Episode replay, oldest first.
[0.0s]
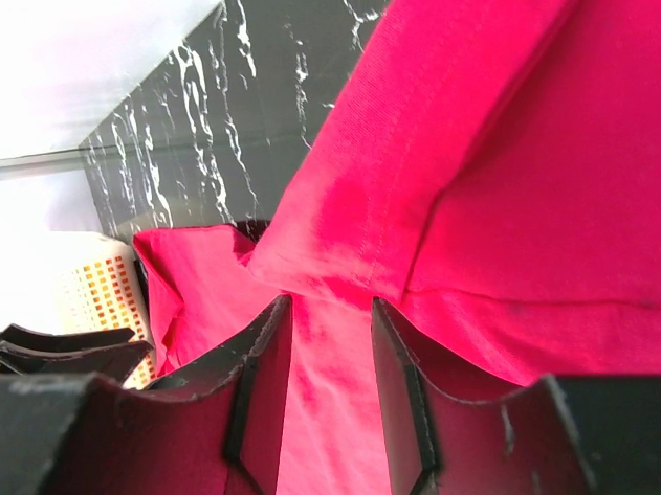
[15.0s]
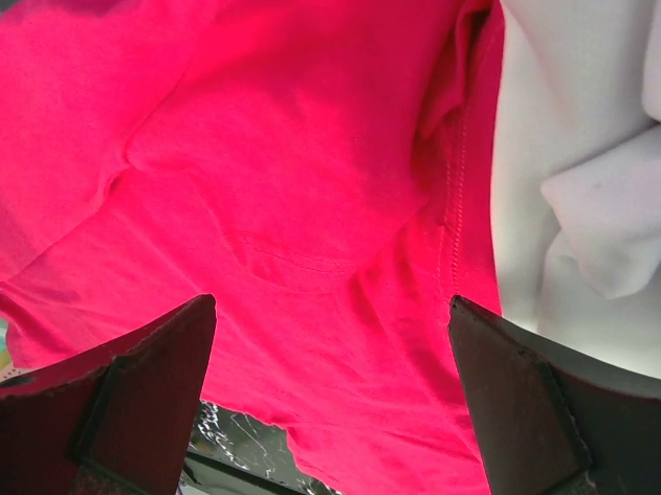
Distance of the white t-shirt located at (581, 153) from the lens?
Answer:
95mm
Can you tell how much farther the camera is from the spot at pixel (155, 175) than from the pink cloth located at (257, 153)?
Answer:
55mm
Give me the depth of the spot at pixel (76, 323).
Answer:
451mm
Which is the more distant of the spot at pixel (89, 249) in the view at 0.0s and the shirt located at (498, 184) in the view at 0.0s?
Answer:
the spot at pixel (89, 249) in the view at 0.0s
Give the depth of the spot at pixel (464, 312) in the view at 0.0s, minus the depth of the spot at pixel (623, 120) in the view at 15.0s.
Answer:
58mm
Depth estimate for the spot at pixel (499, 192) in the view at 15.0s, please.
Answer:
115mm
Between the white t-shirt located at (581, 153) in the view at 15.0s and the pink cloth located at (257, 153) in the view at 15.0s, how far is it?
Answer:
124mm
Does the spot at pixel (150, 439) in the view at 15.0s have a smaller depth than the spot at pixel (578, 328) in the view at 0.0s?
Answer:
yes
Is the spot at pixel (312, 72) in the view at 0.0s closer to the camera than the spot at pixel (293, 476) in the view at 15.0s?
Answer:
yes
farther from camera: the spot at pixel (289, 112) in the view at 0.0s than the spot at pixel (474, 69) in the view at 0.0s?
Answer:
yes
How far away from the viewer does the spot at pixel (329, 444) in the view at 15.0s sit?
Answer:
360mm
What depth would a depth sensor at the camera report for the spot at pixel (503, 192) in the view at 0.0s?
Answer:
125mm
